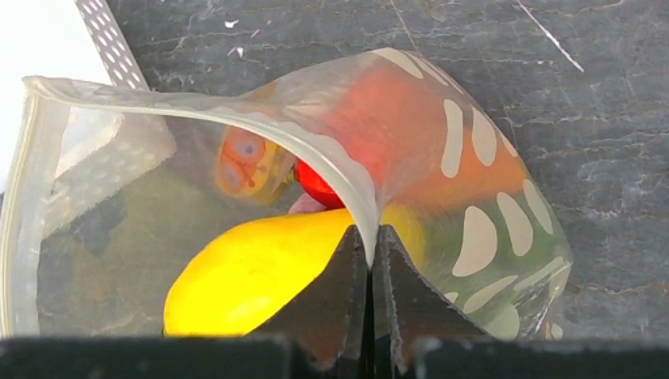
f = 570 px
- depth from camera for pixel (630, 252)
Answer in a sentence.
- Pixel (630, 252) lies at roughly 323 millimetres from the camera.
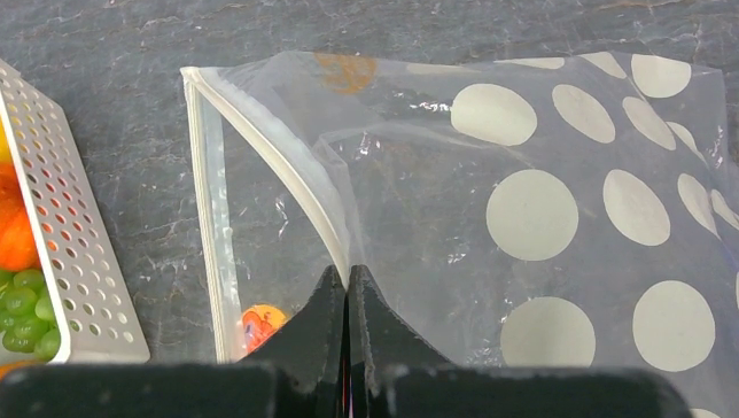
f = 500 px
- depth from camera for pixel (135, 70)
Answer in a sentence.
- Pixel (135, 70) lies at roughly 442 millimetres from the camera.
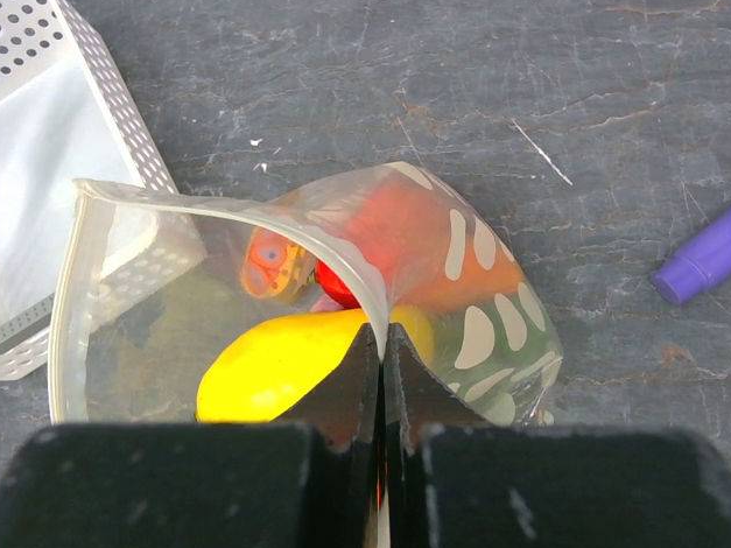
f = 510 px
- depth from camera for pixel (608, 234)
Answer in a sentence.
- Pixel (608, 234) lies at roughly 344 millimetres from the camera.
